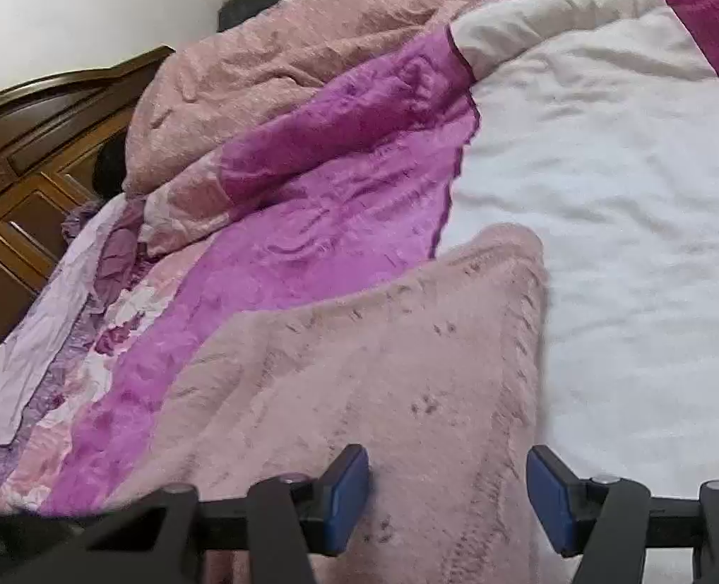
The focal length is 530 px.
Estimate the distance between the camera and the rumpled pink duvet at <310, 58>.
0.888 m
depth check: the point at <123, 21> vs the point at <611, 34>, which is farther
The point at <123, 21>
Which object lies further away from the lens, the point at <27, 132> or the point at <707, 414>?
The point at <27, 132>
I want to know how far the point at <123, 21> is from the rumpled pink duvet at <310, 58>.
1.471 m
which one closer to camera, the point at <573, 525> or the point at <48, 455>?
The point at <573, 525>
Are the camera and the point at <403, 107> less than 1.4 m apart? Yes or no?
Yes
